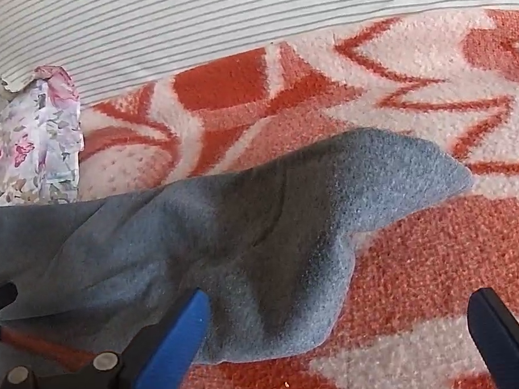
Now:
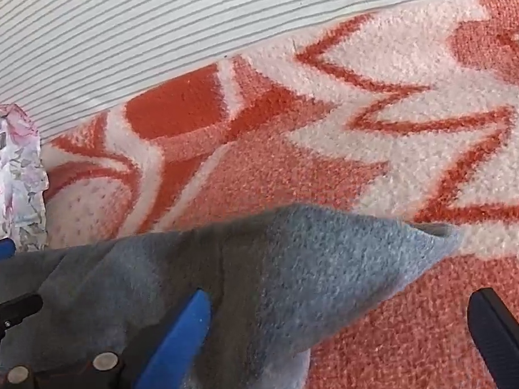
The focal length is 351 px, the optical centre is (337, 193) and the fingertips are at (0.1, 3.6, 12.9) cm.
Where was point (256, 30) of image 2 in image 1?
[298, 23]
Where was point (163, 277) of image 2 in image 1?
[219, 208]
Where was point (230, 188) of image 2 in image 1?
[274, 149]
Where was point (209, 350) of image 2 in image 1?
[263, 259]
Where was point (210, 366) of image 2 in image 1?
[265, 271]
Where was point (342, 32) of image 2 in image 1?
[375, 30]
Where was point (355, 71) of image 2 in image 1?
[382, 64]
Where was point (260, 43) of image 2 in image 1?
[303, 34]
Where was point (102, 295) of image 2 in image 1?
[147, 230]
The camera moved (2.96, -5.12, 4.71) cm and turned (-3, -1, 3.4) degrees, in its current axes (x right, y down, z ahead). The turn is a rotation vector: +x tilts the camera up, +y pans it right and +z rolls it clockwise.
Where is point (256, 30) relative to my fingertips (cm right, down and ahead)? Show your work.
Same point in image 1: (298, 23)
Lens distortion: too large to triangulate
Depth by eye ~ 28.9 cm
Right of the camera ~ -7.4 cm
Down from the camera ~ -14.9 cm
From the fingertips = (right, down, depth) - fingertips = (-7.4, -14.9, 28.9) - (0.1, 3.6, 12.9) = (-7.5, -18.5, 16.0) cm
Would closing now pinch that exact spot? no
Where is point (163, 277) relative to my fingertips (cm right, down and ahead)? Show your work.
Same point in image 1: (219, 208)
Lens distortion: too large to triangulate
Depth by eye ~ 20.3 cm
Right of the camera ~ -11.3 cm
Down from the camera ~ 5.4 cm
From the fingertips = (right, down, depth) - fingertips = (-11.3, 5.4, 20.3) - (0.1, 3.6, 12.9) = (-11.4, 1.8, 7.4) cm
Would closing now pinch that exact spot? no
